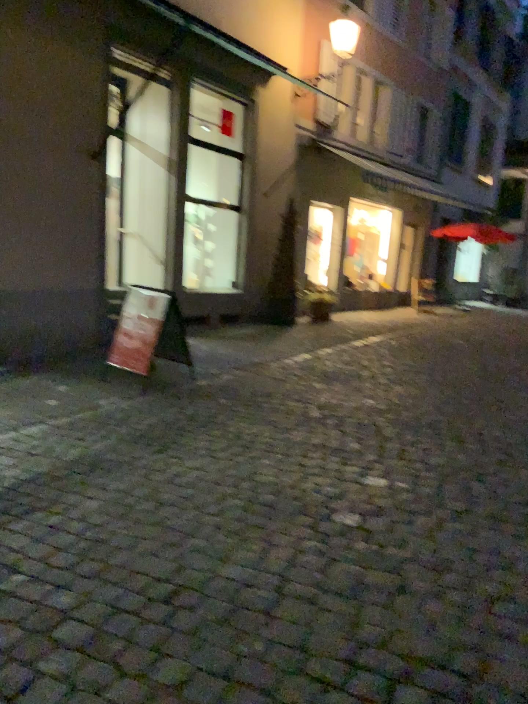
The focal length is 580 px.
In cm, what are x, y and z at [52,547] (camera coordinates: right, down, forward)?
(-100, 96, 276)

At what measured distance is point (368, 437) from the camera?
171 inches

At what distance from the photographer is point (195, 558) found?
2.62 m

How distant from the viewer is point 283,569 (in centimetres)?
252

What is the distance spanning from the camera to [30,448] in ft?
13.6

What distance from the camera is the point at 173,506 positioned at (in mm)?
3184

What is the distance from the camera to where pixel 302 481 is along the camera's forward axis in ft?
11.6

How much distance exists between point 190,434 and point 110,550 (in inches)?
68.7

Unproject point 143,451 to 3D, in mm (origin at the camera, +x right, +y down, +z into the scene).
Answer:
(-837, 745, 4078)

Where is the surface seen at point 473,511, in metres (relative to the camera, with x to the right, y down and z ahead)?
(1.10, 0.88, 3.07)

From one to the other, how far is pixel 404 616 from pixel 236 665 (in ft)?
2.16

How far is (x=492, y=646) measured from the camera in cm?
199

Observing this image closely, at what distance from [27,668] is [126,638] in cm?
33

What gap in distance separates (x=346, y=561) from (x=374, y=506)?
0.63 meters

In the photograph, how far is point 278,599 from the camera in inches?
90.4

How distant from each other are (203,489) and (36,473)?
1.13 metres

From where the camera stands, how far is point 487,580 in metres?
2.41
